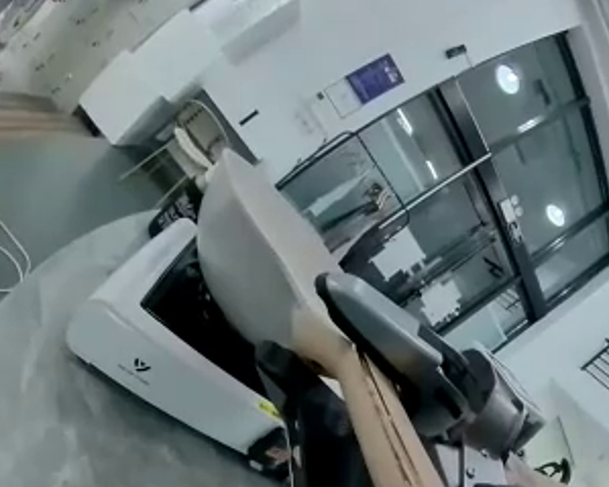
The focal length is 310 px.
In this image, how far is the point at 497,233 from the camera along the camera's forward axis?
305.5cm

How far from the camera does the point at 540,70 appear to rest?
2.709 metres

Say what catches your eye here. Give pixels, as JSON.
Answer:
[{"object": "handle", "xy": [394, 451]}]

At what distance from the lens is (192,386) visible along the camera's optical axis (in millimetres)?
266

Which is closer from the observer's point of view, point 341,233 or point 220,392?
point 220,392

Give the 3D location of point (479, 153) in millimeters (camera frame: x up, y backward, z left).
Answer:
(1007, -2850, -1662)

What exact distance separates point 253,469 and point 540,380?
15.372 ft

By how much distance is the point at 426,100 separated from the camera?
2.828 m

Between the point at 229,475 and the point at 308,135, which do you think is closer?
the point at 229,475

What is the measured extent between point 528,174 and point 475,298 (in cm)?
161.3

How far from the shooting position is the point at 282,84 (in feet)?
8.493

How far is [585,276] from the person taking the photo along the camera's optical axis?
317.3 cm

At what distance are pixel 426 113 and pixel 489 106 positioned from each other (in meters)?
0.709

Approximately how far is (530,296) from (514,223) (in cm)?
107.3

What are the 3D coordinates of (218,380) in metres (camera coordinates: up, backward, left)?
(-0.115, -0.268, 0.082)

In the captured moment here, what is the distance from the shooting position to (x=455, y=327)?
10.714 ft

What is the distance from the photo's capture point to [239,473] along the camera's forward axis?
286 millimetres
